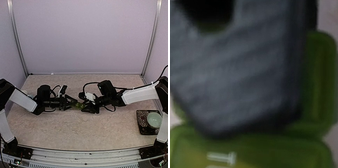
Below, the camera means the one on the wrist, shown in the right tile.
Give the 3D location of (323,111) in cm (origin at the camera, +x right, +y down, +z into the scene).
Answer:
(1.7, 0.7, 9.8)

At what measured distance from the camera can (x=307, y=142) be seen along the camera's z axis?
93 mm

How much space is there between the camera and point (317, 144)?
93 mm

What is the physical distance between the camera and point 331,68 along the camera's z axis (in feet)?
0.339

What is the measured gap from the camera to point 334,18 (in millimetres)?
289

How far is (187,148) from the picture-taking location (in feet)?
0.296

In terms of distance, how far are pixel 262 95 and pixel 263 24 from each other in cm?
1.0

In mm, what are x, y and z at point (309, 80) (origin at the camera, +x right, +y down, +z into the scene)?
(14, -1, 102)

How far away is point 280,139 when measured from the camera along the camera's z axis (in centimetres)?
9.3

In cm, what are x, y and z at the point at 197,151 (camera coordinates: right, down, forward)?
(-1.3, 1.6, 9.0)

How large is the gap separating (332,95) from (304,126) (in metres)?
0.011

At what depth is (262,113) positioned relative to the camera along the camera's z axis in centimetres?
5.6

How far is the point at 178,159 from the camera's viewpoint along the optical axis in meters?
0.089

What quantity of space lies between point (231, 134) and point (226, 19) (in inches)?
3.59

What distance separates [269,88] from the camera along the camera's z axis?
0.057m

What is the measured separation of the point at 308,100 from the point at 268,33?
0.045m

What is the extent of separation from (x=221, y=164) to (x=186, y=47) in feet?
0.126
